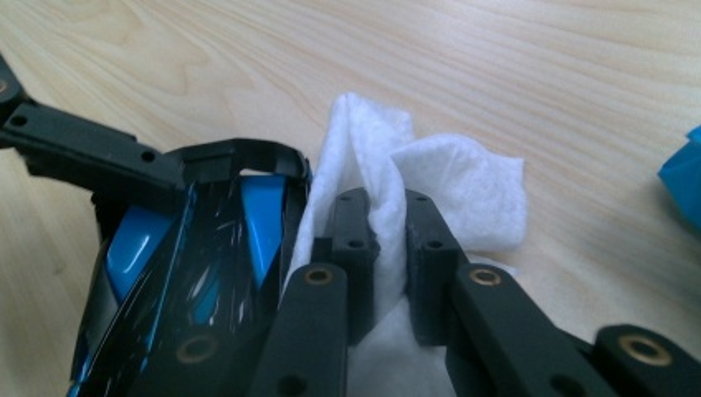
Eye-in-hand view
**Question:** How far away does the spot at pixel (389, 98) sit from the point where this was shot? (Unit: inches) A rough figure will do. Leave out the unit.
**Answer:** 6

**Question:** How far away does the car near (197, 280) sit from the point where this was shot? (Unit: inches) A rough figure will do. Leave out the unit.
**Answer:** 4

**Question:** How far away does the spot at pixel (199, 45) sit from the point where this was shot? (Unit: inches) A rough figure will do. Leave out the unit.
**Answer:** 8

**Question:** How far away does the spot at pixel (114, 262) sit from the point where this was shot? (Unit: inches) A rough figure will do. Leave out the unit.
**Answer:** 4

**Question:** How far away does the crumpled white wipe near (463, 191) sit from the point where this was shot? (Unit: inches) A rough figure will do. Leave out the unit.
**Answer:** 4

